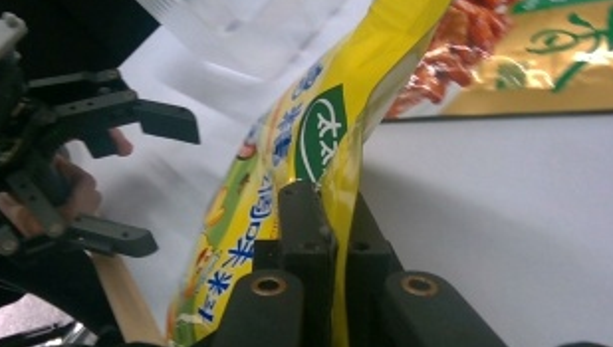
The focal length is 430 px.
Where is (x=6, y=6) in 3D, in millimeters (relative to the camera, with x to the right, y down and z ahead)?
(-739, -412, 1026)

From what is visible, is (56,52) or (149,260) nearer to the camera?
(149,260)

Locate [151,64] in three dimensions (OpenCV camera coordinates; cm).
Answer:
(-16.9, -11.9, 46.5)

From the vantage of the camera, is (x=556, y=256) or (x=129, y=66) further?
(x=129, y=66)

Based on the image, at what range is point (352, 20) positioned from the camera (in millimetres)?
318

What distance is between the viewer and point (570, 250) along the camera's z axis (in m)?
0.16

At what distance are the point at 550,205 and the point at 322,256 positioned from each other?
134 millimetres

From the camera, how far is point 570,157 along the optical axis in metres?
0.18

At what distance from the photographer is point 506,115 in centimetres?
20.8

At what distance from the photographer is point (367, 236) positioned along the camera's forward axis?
0.09 m

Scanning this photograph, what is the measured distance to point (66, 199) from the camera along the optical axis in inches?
10.07

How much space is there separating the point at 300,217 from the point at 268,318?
3.2cm

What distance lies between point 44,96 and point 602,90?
0.29m

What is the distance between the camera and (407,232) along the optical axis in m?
0.20

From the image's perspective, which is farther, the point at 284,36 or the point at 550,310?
the point at 284,36

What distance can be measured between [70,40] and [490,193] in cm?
124.6

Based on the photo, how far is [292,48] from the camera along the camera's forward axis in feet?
1.06
